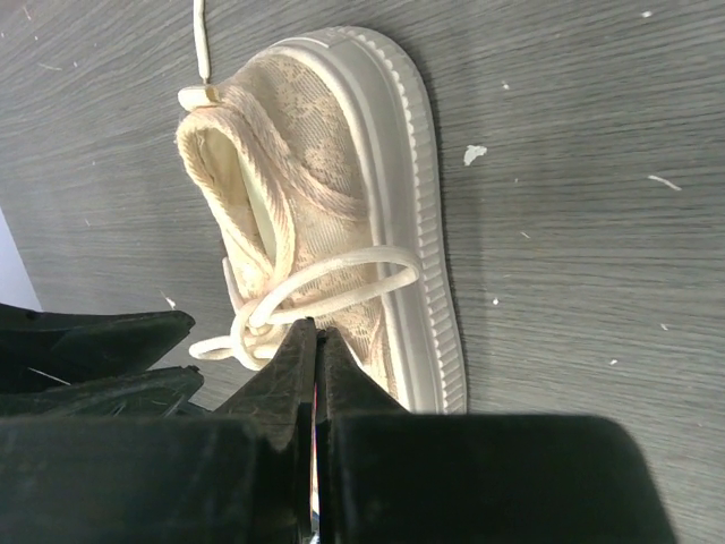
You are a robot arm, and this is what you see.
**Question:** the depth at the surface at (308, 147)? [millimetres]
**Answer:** 165 millimetres

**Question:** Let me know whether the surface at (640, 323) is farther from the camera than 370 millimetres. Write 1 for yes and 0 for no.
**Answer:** 0

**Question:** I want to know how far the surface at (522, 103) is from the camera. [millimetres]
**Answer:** 179 millimetres

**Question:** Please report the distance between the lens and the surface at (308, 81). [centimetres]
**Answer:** 16.9 centimetres

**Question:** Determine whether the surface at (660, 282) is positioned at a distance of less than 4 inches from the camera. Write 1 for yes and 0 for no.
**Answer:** 0

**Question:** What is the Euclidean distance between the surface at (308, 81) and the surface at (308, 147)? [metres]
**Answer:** 0.024 metres

